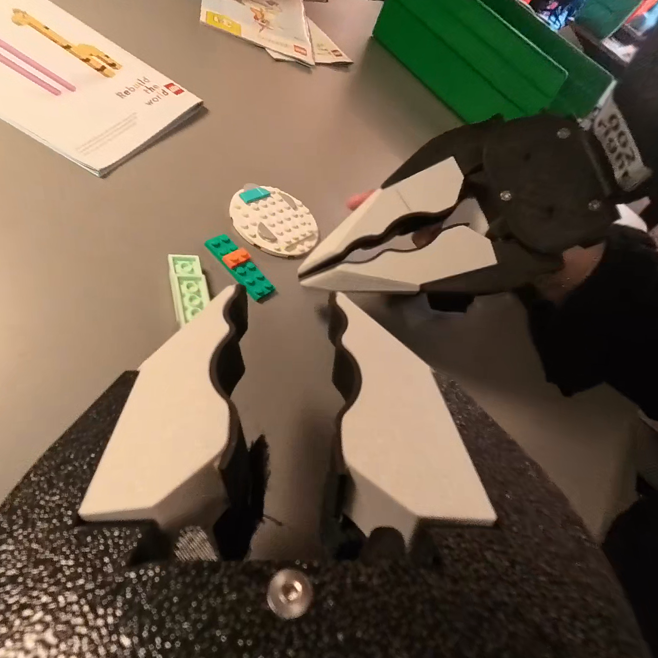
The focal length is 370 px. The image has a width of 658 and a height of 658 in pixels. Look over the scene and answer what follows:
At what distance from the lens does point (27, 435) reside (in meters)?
0.13

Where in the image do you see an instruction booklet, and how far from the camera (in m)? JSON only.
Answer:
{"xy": [33, 65], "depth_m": 0.225}

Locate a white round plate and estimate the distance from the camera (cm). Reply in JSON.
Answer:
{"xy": [274, 222], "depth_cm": 25.1}

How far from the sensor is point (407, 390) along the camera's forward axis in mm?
91

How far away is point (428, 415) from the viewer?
3.34 inches

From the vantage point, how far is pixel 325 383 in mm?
209

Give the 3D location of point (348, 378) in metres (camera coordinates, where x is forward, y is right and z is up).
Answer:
(0.103, 0.005, -0.014)

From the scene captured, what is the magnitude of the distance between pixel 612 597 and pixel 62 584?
0.08 metres

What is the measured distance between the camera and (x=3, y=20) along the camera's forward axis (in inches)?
9.02

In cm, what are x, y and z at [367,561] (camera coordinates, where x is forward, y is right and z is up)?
(5.7, 0.6, -3.5)

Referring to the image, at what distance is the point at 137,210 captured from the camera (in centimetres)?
21.0

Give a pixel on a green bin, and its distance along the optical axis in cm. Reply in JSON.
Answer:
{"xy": [468, 46], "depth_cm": 49.8}

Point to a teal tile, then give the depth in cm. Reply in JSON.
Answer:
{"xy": [255, 194], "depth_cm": 25.1}

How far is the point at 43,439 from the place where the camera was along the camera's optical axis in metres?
0.13

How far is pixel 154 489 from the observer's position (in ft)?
0.21
